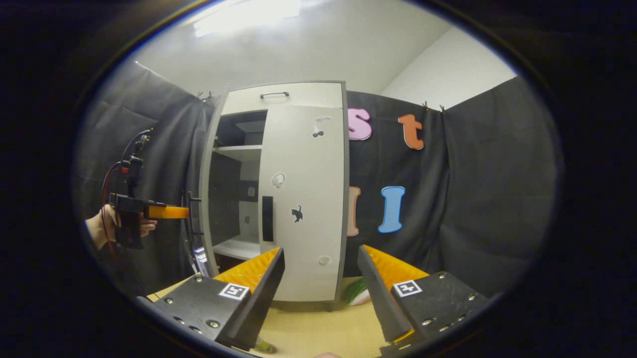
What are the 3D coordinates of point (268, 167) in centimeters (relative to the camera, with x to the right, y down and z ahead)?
(-15.6, -5.3, 46.7)

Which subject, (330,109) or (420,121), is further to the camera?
(420,121)

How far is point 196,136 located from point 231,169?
19.75 inches

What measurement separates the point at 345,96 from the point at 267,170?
0.417 meters

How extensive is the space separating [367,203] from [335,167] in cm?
46.5

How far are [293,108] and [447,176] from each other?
3.420 feet

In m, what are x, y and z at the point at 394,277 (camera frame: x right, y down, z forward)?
(0.052, 0.075, 0.083)

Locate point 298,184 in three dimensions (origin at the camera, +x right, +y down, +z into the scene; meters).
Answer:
(-0.061, 0.004, 0.466)

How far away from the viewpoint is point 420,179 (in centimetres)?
84.9

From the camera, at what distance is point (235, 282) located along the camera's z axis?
0.077 metres

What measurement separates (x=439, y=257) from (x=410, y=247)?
281mm

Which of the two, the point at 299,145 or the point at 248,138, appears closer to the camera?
the point at 299,145

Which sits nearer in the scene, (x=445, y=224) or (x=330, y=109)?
(x=330, y=109)

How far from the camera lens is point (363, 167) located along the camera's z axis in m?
0.843

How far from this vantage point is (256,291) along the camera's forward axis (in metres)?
0.071

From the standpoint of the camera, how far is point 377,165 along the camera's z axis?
33.20 inches

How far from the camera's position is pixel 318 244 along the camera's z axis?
0.456 metres

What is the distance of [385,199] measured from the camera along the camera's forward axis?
33.33 inches

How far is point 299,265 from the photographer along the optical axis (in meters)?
0.450

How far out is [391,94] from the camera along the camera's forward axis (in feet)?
5.654

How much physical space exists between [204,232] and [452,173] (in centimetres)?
138.0
